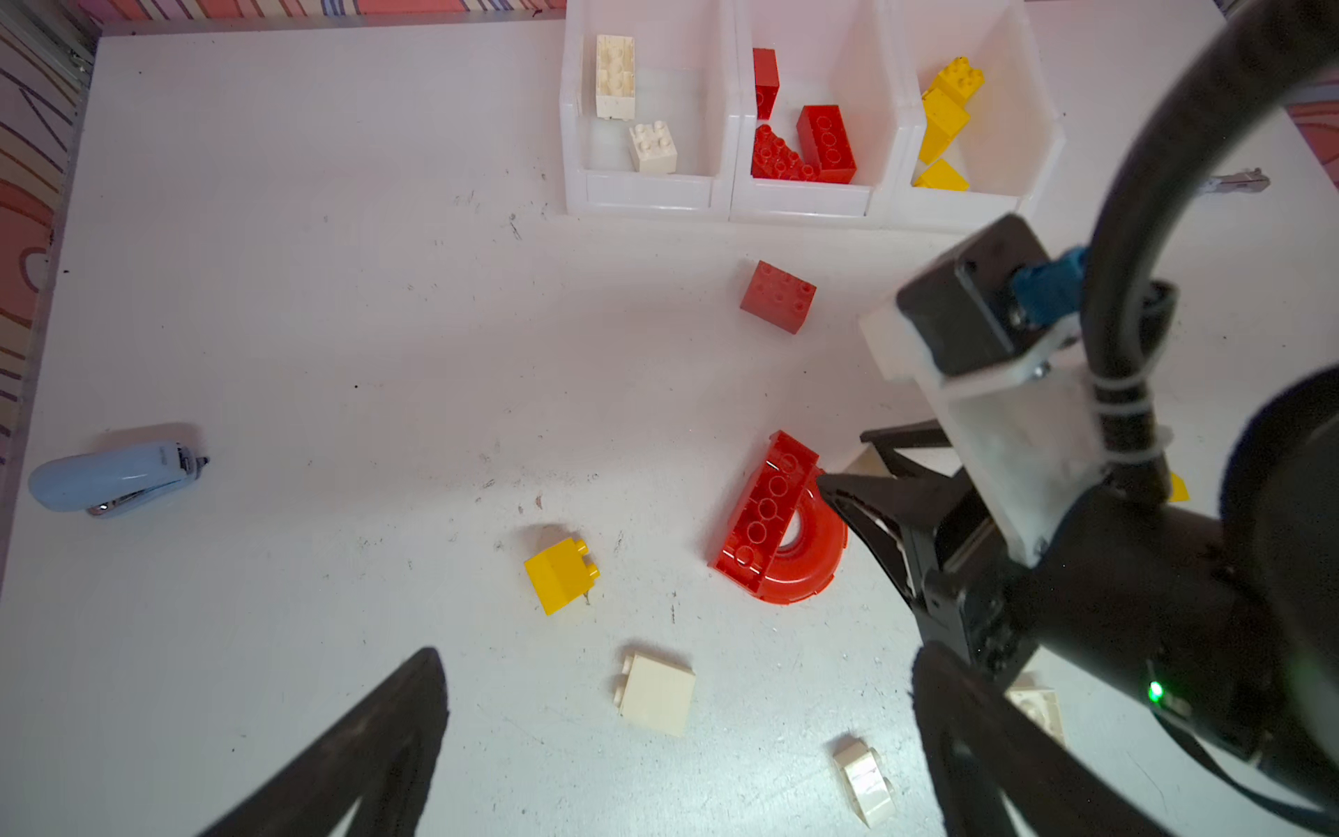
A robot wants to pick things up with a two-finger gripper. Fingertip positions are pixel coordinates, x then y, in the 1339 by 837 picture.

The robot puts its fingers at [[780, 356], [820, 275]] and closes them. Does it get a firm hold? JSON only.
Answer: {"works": true}

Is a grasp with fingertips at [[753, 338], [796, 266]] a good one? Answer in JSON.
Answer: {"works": true}

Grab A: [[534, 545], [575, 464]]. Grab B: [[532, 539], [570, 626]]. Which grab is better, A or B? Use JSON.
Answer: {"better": "B", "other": "finger_hits_object"}

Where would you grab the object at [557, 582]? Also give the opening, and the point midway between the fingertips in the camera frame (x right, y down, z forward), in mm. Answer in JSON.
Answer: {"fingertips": [[525, 597], [607, 548]], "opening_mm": 56, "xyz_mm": [-65, 93, 291]}

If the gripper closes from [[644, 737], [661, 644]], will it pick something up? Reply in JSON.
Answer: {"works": true}

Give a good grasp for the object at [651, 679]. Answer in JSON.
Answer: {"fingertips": [[640, 742], [665, 638]]}

